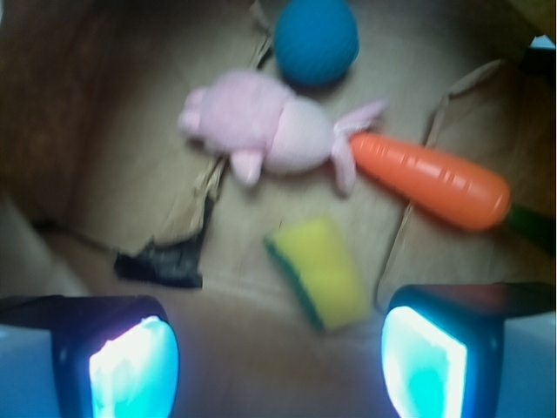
Input: How far does the spot at pixel (x=426, y=32) lie from the point of view of this shot? (Unit: cm) Reply in plain English.
Output: 15.1 centimetres.
Input: Can you tell how far the pink bunny at (x=265, y=132) is from the camera? (Unit: cm) Reply in plain English.
Output: Depth: 12.4 centimetres.
Input: Can you measure the spot at pixel (x=385, y=84) to the pink bunny at (x=265, y=132)? (Unit: cm) Reply in plain English.
Output: About 8.1 centimetres apart.
Input: Along the viewing direction, how far away is the spot at pixel (x=364, y=120)? (Unit: cm) Reply in plain English.
Output: Estimated at 13.6 centimetres.
Input: Checking: how far is the spot at pixel (x=142, y=155) from my camera right now? (Unit: cm) Reply in plain English.
Output: Depth: 16.2 centimetres.
Input: What's the distance from my viewpoint to the spot at pixel (x=223, y=293)? (Unit: cm) Reply in plain English.
Output: Close to 16.1 centimetres.
Input: Estimate the distance that separates the spot at pixel (x=364, y=120) and the spot at pixel (x=383, y=279). (Unit: cm) Reply in plain English.
Output: Somewhere around 8.3 centimetres.
